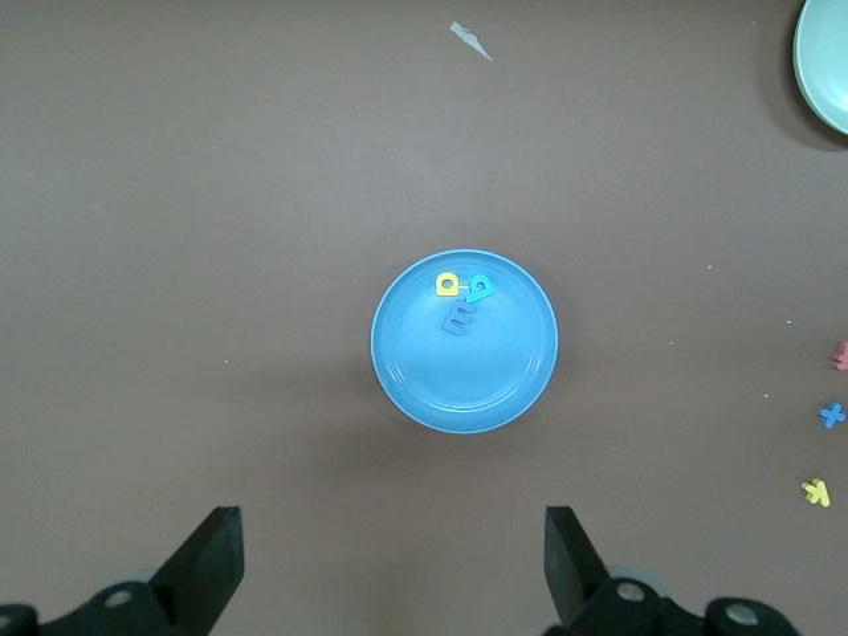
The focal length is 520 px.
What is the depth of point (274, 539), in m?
0.60
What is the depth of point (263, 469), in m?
0.58
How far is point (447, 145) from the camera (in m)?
0.54
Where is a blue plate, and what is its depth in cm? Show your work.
Position in the image: (464, 354)
Edges: (371, 341), (557, 341)
Size in pixels = 557 - 371 = 186 px
Real size: about 19.7 cm
Depth = focal length * real size / size in pixels = 520 * 19.7 / 186 = 55.1 cm
